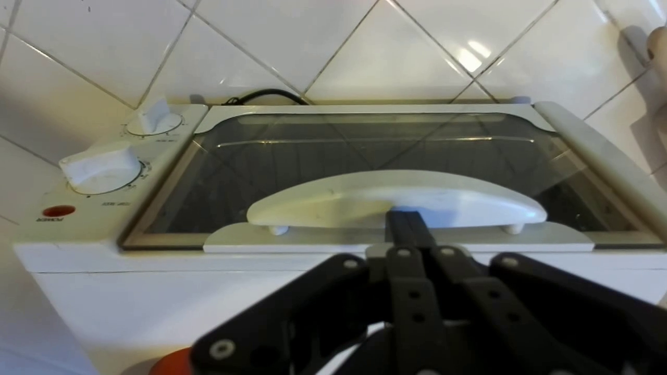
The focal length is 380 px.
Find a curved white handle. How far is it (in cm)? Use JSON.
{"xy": [346, 201], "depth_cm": 18.0}
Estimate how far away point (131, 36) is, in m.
0.33
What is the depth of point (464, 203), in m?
0.18
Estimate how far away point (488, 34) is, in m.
0.32
